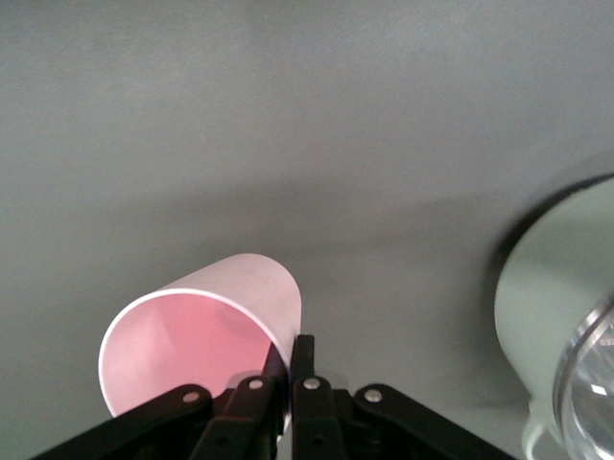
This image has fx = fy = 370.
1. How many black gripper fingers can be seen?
Two.
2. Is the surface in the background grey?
Yes, it's grey.
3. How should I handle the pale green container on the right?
Keep it upright and take care with its clear lid.
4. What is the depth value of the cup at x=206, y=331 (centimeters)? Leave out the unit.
20.2
